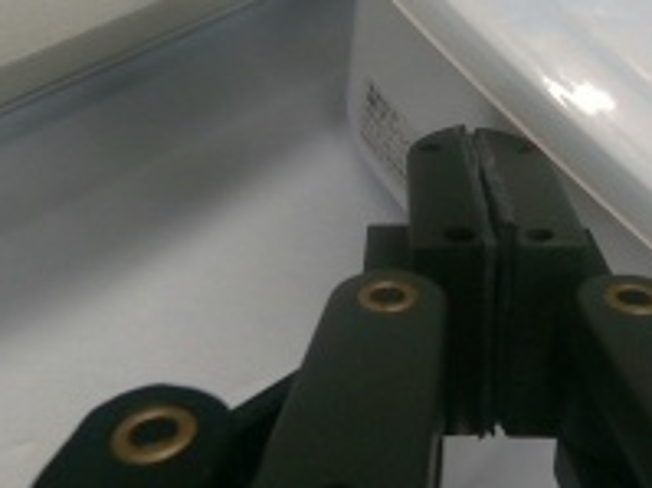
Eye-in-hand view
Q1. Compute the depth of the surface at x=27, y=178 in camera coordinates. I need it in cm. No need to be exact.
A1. 15 centimetres

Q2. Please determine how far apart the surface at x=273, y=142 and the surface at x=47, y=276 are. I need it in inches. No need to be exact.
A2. 2 inches

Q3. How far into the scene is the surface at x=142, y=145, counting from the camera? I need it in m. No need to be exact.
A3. 0.15 metres

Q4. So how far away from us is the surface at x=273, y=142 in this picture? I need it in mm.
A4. 155 millimetres

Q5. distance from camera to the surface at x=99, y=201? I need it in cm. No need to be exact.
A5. 15 centimetres

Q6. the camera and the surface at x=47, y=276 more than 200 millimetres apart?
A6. no

